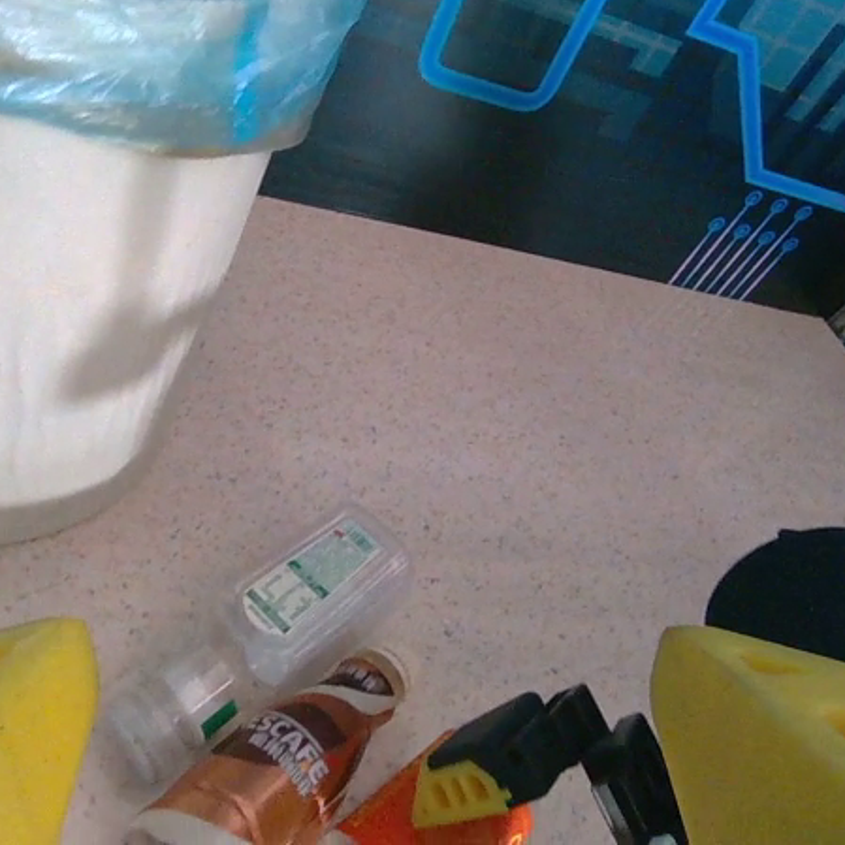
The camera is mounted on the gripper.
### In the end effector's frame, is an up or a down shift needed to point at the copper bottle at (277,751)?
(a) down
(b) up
(a) down

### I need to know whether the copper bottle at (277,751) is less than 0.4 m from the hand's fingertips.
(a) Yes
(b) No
(a) Yes

